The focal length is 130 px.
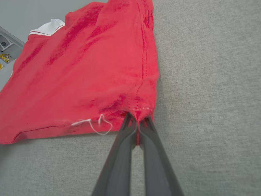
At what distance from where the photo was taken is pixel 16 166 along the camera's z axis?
0.213 meters

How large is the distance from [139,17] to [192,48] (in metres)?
0.104

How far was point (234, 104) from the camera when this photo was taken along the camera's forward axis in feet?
0.378

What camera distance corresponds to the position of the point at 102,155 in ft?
0.499

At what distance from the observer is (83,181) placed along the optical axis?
0.498 feet

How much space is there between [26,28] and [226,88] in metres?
0.830

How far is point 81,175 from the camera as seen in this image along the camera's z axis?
0.509ft

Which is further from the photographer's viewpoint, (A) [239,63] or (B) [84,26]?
(B) [84,26]

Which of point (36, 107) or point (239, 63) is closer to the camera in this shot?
point (239, 63)

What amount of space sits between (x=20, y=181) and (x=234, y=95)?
12.04 inches

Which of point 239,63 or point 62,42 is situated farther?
point 62,42

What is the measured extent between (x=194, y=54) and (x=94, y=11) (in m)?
0.216

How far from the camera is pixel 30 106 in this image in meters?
0.229

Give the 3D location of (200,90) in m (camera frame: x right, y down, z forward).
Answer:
(0.070, -0.007, 0.132)

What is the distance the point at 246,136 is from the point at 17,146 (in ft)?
1.052

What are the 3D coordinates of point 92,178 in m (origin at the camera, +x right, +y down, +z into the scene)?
(-0.042, 0.089, 0.148)

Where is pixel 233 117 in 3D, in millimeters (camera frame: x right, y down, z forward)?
(89, 17, 112)

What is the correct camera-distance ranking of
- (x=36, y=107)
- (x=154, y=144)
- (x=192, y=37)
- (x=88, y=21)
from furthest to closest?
(x=88, y=21) > (x=36, y=107) > (x=192, y=37) > (x=154, y=144)

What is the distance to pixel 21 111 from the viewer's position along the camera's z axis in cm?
23.3

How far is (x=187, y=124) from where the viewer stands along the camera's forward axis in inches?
4.95

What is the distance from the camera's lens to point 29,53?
1.123 feet

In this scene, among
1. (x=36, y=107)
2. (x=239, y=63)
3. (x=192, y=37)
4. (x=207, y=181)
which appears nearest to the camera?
(x=207, y=181)

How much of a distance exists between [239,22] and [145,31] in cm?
11.1
